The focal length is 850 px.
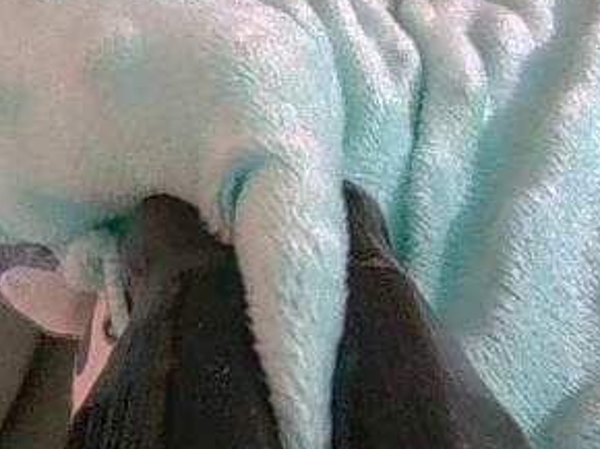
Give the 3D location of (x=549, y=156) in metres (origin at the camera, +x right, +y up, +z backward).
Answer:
(0.033, 0.009, -0.116)

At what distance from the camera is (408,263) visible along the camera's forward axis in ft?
0.357

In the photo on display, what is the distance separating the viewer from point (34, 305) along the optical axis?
133 millimetres

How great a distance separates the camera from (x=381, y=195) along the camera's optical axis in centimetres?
11.3

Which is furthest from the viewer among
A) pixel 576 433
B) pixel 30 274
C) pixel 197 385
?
pixel 30 274

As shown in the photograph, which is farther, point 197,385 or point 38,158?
point 38,158

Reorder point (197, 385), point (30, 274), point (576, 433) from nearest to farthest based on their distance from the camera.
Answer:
point (197, 385) < point (576, 433) < point (30, 274)

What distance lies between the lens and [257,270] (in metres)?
0.070

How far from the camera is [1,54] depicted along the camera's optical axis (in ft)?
0.373

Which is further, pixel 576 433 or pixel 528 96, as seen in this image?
pixel 528 96

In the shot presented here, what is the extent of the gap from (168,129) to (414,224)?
0.038 meters

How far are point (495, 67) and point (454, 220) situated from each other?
1.27 inches

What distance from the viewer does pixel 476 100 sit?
0.125 meters

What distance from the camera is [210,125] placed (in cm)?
8.4

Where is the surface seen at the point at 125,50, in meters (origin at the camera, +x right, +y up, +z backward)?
(-0.021, 0.020, -0.097)

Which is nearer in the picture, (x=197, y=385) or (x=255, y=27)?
(x=197, y=385)

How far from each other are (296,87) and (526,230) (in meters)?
0.038

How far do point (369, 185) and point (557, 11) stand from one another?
0.060m

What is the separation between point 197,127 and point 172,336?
0.027 metres

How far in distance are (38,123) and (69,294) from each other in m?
0.031

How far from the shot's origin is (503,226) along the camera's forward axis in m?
0.110

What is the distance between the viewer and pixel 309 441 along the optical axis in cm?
6.4

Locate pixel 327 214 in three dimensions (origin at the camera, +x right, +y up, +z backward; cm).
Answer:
(0.2, 0.1, -7.4)
